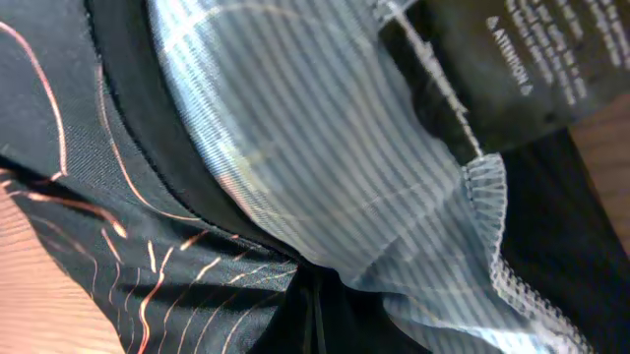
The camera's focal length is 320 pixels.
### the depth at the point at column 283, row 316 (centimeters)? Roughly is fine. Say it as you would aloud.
Six centimetres

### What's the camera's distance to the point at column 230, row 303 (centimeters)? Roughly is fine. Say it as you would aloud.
Eleven centimetres

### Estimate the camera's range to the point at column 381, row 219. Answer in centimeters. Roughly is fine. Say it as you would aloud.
Eight centimetres

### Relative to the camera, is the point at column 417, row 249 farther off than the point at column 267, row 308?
No

